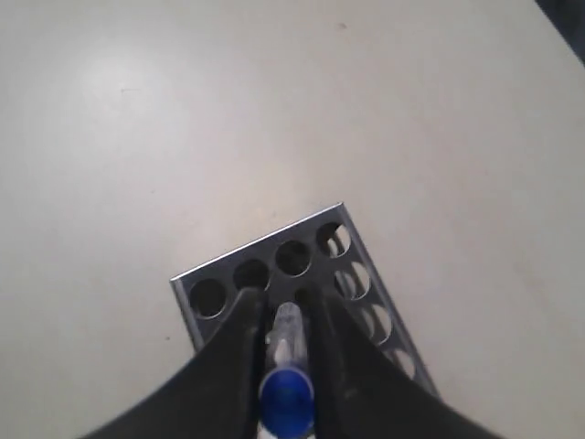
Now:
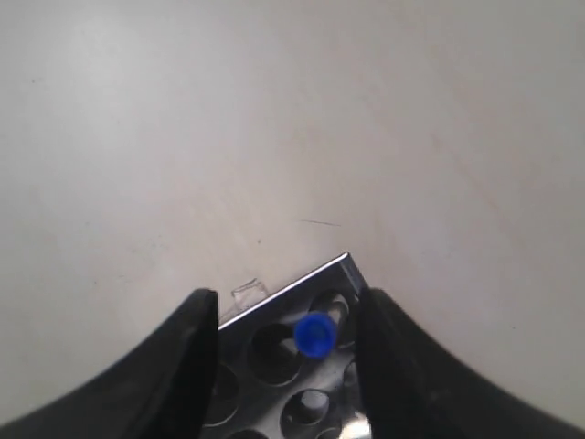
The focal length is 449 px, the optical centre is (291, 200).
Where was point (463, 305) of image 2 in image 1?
[416, 269]
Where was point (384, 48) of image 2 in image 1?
[370, 90]
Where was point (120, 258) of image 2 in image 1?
[174, 217]
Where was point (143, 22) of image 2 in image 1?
[201, 57]
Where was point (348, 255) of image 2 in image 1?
[342, 204]
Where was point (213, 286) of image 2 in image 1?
[239, 242]
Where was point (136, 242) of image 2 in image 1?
[186, 208]
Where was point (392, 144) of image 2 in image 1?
[373, 155]
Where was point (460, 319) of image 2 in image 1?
[413, 279]
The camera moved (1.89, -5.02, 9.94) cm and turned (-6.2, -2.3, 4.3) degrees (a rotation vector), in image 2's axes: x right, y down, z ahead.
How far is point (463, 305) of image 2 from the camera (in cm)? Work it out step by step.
Match in image 1: (416, 269)
Lens distortion: small
With the camera's turn undone = (416, 269) rotated by (6.2, 2.3, -4.3) degrees = (437, 210)
Parallax in y = 210 − 305 = -95 px
Pixels from centre = 210 − 200 = 10 px
Depth = (focal length × move down − pixels from centre × move ahead) / parallax = (449 × (-5.02) − 10 × 9.94) / (-95) = (-2253.98 − 99.4) / (-95) = -2353.38 / (-95) = 24.8 cm
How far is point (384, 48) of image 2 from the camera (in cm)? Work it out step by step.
Match in image 1: (370, 90)
Lens distortion: small
With the camera's turn undone = (370, 90) rotated by (6.2, 2.3, -4.3) degrees = (381, 29)
Parallax in y = 29 − 48 = -19 px
Pixels from centre = 29 − 200 = -171 px
Depth = (focal length × move down − pixels from centre × move ahead) / parallax = (449 × (-5.02) − (-171) × 9.94) / (-19) = (-2253.98 − (-1699.74)) / (-19) = -554.24 / (-19) = 29.2 cm
